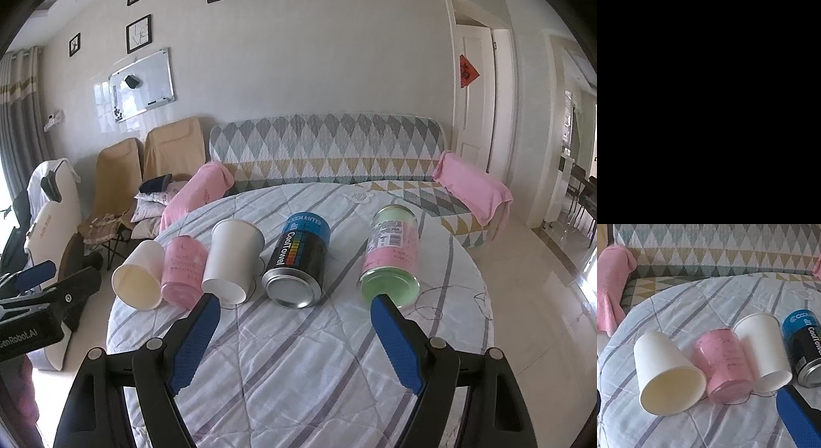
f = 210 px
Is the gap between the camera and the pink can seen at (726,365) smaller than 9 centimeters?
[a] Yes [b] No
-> b
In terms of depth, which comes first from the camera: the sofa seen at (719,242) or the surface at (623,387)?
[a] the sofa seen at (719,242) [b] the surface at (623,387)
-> b
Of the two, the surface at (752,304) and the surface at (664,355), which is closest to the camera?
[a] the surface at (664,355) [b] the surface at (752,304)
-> a
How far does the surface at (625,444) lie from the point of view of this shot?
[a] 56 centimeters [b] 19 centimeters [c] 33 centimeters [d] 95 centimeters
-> b
